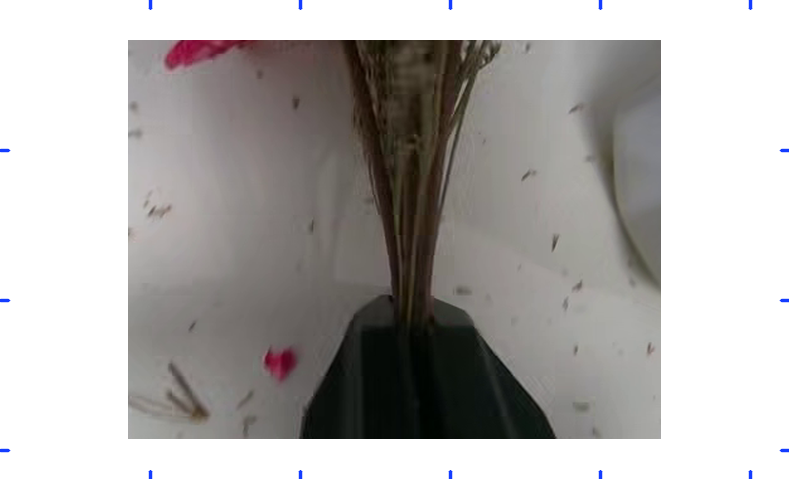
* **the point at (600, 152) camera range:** 13 cm
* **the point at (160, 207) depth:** 10 cm
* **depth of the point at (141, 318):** 10 cm
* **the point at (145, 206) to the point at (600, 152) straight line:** 11 cm
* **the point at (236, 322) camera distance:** 10 cm
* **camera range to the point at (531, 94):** 13 cm
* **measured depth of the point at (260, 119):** 11 cm
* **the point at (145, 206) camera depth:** 10 cm
